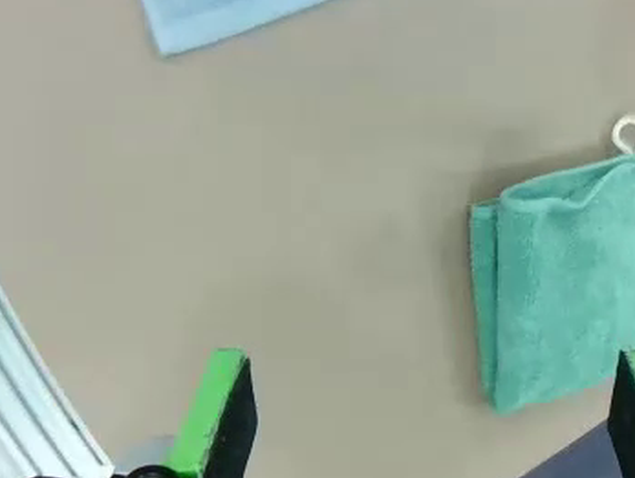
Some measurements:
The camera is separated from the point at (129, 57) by 0.381 meters.
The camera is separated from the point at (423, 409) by 0.483 meters.
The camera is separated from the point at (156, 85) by 0.389 meters.
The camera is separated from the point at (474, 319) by 0.478 meters.
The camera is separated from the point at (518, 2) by 0.433 meters.
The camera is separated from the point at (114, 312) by 0.411 meters.
